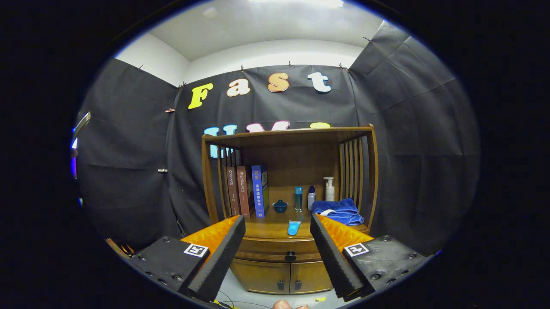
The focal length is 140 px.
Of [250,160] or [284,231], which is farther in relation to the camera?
[250,160]

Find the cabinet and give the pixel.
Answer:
(281,274)

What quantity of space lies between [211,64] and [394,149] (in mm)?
2208

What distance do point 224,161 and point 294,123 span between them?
2.219 feet

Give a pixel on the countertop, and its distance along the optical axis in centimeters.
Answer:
(270, 227), 47.2 centimeters

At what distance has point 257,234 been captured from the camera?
41.6cm

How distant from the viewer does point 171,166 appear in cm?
104.4

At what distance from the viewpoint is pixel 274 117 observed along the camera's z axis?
1.057 meters

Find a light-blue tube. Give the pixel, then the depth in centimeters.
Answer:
[293, 227], 43.7 centimeters

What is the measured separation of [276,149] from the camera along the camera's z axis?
0.743m

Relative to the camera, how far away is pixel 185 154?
1078 mm

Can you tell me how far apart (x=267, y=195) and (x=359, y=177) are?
44.8 centimetres

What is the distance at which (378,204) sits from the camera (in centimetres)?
80.3

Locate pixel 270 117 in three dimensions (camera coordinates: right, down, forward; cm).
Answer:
(-5.6, -38.6, 105.9)

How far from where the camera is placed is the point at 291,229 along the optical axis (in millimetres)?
423

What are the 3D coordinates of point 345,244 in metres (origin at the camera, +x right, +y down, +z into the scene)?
(0.048, 0.068, 0.073)

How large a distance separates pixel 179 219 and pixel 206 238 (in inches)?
55.59

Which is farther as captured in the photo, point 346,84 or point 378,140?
point 346,84

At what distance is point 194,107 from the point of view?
1138 millimetres

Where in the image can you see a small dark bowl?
[279, 207]

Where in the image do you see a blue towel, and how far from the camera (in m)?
(338,211), 0.431 m

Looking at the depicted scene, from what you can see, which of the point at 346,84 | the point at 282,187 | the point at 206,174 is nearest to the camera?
the point at 206,174
